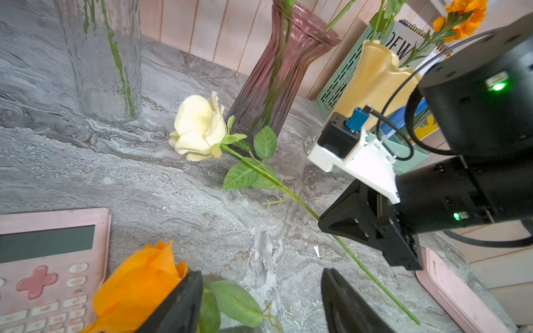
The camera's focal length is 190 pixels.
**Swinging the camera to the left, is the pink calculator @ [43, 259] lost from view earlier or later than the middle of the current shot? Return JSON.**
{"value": "later"}

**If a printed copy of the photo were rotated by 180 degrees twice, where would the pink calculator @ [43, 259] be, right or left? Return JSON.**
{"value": "left"}

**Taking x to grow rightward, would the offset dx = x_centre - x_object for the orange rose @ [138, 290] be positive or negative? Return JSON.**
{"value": "positive"}

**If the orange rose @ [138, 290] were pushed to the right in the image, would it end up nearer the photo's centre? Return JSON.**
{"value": "yes"}

